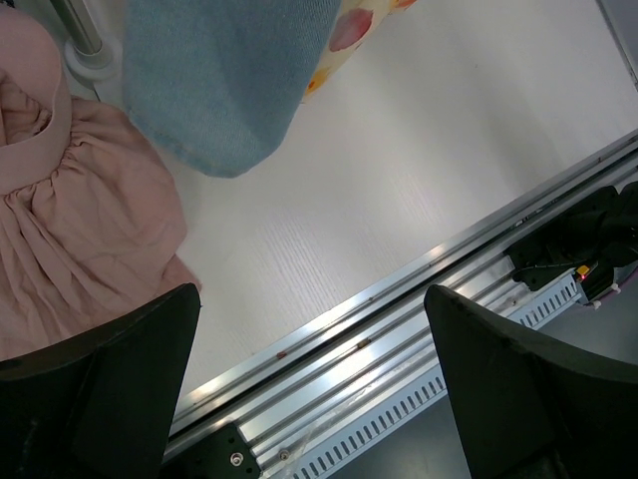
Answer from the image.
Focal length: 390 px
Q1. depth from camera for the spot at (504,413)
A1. 3.5in

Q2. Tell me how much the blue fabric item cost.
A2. Can't tell from the photo.

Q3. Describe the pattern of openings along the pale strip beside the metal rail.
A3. It has a row of evenly spaced, narrow slots along its length.

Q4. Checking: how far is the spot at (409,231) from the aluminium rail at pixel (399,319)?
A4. 4.5in

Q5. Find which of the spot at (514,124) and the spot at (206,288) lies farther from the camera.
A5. The spot at (514,124)

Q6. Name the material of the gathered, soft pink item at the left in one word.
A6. Fabric

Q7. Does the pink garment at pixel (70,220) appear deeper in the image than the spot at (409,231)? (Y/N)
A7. N

